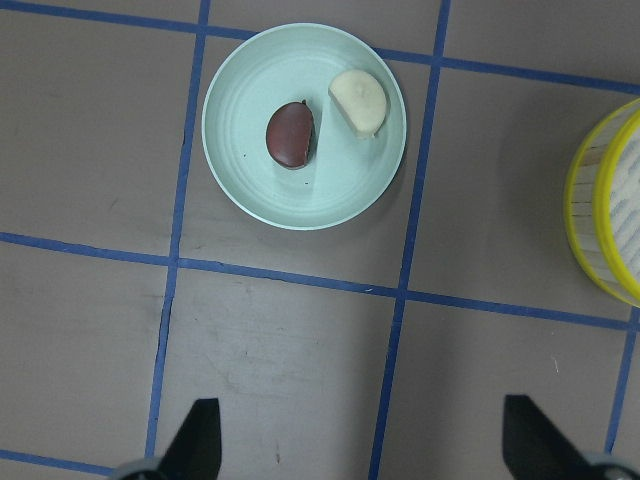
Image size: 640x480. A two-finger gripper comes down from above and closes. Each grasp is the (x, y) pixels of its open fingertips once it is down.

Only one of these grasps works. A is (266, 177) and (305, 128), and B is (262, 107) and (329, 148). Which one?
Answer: B

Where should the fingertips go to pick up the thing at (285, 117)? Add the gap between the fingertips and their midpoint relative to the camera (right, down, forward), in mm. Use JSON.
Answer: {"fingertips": [[259, 132], [321, 143]], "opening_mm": 63, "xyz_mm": [-34, -100, 460]}

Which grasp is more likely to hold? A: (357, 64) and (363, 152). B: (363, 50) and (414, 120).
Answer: A

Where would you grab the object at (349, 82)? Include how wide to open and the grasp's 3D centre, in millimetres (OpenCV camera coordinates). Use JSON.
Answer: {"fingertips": [[333, 124], [388, 87]], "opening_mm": 65, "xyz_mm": [36, -132, 460]}

